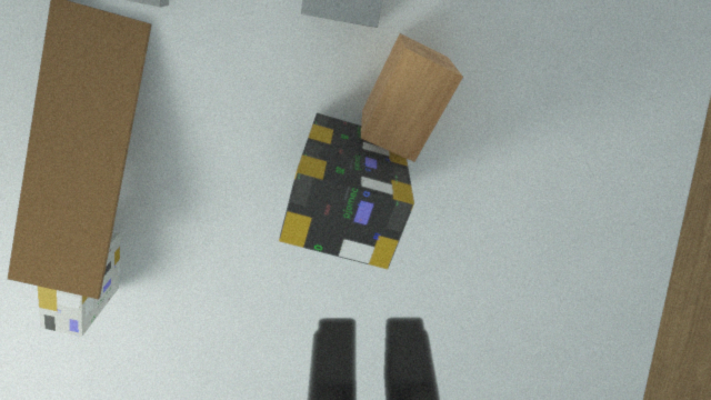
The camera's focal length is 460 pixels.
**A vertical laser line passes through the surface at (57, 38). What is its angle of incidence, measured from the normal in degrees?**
19

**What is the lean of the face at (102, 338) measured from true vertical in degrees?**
90

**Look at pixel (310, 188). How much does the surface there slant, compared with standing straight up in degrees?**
90

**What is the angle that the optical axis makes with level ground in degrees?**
62

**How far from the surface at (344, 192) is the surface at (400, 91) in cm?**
9

